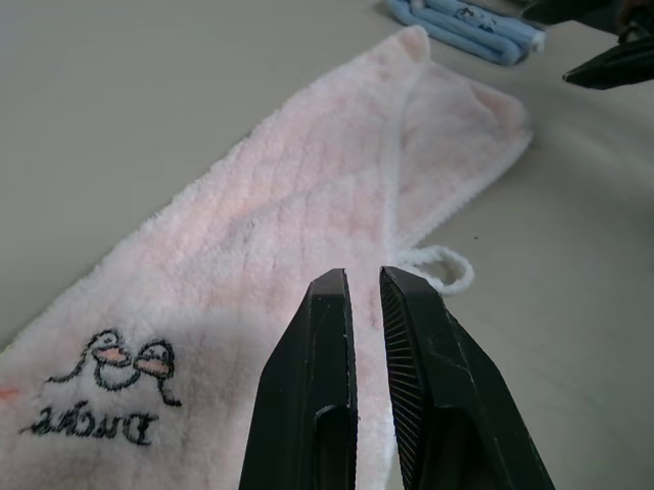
Question: is the point at [285, 350] further away than 17 centimeters from cam
True or false?
Answer: False

Question: how much deeper in the frame is the point at [187, 177] than the point at [48, 323]
Answer in cm. No need to be exact.
Answer: 7

Question: how far away is the point at [368, 117] from the camera in this shot
Answer in cm. No need to be exact.
Answer: 28

Question: How far away does the point at [280, 376] sit from the point where this was shot? Answer in cm. No need to be exact.
Answer: 7

Question: Depth of the point at [361, 203] from the viewer? Answer in cm. No need to be exact.
Answer: 22

